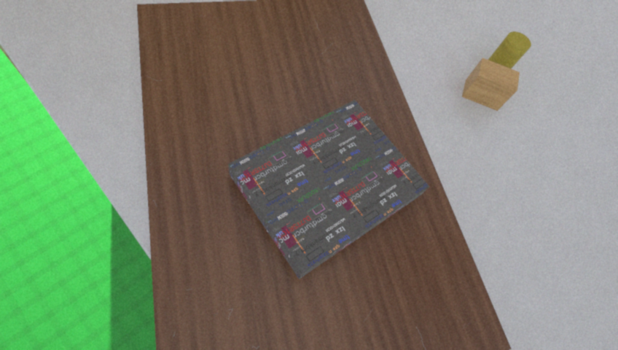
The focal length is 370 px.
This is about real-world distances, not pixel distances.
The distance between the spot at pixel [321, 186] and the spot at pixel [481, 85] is 9 in.
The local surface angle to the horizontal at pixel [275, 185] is 0 degrees.
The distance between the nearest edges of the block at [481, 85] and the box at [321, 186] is 5 in.
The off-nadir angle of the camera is 28 degrees.
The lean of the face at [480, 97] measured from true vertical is 0 degrees.
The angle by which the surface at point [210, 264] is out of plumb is 90 degrees.
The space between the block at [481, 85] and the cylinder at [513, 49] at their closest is 1 in.
